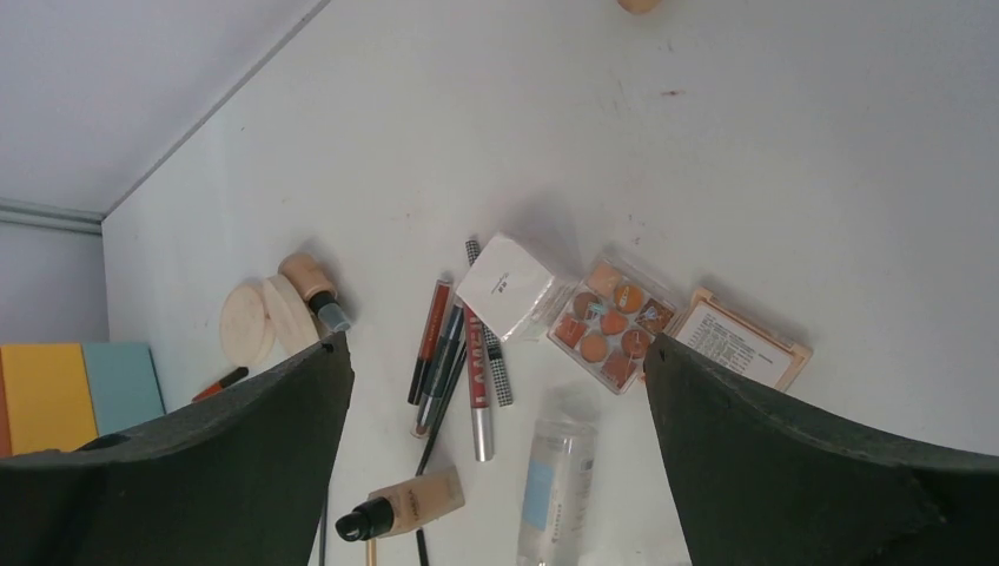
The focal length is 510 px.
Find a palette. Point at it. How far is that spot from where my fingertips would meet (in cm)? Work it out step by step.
Where the fingertips would meet: at (498, 341), depth ~ 14.9 cm
Palette: at (619, 311), depth ~ 33.2 cm
Ahead = object depth - fingertip depth = 33.2 - 14.9 = 18.3 cm
Right of the fingertips ~ 7.7 cm
Down from the fingertips ~ 0.2 cm
Straight-line distance = sqrt(ahead**2 + right**2 + down**2) = sqrt(18.3**2 + 7.7**2 + 0.2**2) = 19.9 cm
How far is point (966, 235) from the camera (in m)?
0.245
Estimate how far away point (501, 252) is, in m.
0.335
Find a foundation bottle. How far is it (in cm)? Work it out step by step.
Position in the image: (404, 506)
Edge pixels: (392, 486), (407, 531)
Span in the image = sqrt((407 - 392)**2 + (531 - 486)**2) = 47 px
True span ~ 3.1 cm
Depth = focal length * true span / span in the image = 510 * 3.1 / 47 = 33.6 cm
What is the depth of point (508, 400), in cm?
37.2
